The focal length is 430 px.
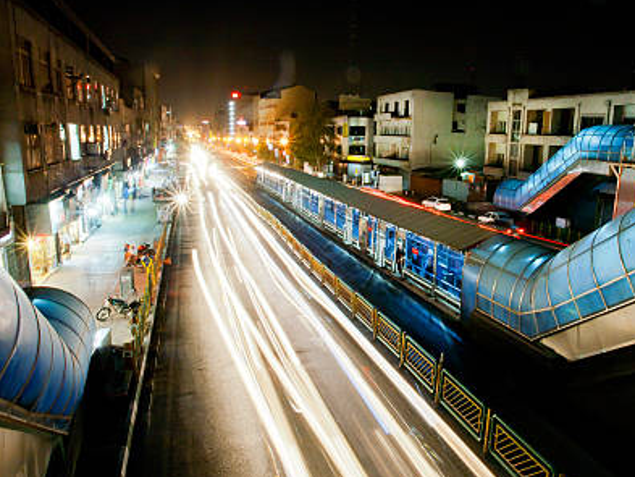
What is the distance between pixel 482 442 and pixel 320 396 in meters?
4.10

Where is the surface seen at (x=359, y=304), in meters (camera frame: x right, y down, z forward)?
(1.59, 2.39, 15.52)

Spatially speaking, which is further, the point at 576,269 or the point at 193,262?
the point at 193,262

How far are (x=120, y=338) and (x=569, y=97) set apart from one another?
3330 centimetres

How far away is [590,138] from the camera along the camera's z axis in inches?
801

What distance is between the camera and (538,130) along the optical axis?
112ft

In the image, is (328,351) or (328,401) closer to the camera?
(328,401)

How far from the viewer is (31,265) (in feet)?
63.7

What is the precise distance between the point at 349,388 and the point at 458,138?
146 feet

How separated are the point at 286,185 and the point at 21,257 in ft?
89.1

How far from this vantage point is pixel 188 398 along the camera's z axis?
1158 centimetres

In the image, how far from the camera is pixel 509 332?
12.3 m

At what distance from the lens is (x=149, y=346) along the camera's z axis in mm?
14230

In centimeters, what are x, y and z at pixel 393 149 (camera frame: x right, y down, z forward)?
(971, -1123, 5249)

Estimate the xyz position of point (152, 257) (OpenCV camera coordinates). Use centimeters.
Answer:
(-725, 83, 2049)

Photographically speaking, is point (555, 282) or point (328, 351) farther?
point (328, 351)

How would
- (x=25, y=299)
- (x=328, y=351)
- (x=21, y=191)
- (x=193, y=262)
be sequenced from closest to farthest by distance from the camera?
(x=25, y=299) < (x=328, y=351) < (x=21, y=191) < (x=193, y=262)

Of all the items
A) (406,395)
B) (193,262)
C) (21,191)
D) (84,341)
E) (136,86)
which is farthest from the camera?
(136,86)

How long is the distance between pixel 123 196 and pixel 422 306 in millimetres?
34929

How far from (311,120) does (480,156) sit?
74.8ft

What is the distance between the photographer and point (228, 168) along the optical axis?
266 feet

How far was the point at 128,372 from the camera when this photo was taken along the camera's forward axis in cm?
1177

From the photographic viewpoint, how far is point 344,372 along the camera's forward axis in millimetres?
12127
